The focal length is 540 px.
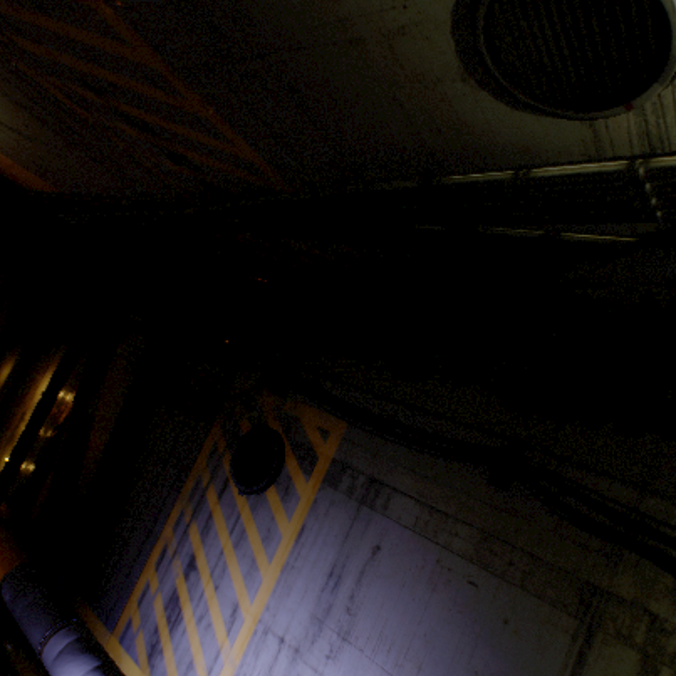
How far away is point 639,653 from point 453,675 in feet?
4.76

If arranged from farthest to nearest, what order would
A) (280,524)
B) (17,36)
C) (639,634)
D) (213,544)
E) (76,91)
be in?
1. (213,544)
2. (280,524)
3. (76,91)
4. (17,36)
5. (639,634)

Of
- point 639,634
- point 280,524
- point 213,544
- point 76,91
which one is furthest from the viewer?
point 213,544

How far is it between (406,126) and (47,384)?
8.92 metres

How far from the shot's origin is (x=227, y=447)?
6.86m

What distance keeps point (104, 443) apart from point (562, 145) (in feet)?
26.0

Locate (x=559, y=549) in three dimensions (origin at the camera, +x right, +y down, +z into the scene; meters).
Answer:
(1.80, 1.73, 4.17)

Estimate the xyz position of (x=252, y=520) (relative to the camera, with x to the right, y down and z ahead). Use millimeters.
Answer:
(-987, 2154, 6111)

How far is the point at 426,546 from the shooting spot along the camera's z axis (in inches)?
189

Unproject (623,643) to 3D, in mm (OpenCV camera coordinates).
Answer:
(2077, 2230, 3666)

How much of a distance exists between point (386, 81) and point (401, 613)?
4.23 metres

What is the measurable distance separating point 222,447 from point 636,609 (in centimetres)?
491

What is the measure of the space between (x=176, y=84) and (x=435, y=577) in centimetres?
446

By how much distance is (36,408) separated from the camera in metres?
9.69

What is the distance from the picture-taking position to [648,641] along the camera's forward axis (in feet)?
11.8

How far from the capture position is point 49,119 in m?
5.92

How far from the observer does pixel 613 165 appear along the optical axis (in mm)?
2566

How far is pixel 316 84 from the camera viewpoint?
10.6ft

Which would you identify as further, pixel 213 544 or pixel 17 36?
pixel 213 544

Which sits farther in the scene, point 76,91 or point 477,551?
point 76,91

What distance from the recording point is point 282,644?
5.21 m

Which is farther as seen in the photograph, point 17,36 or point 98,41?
point 17,36

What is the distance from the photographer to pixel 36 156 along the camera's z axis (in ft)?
24.9
